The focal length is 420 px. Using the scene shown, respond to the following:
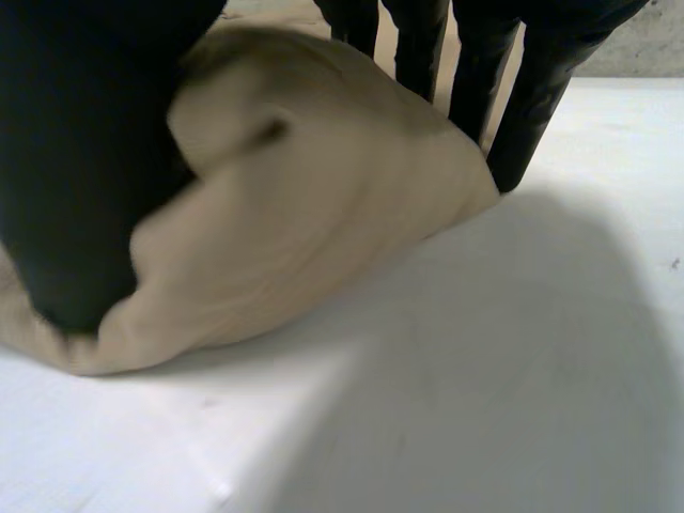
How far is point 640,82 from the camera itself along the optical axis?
0.484 metres

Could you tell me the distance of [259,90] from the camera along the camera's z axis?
0.083m

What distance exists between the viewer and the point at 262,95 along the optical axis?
0.084 metres
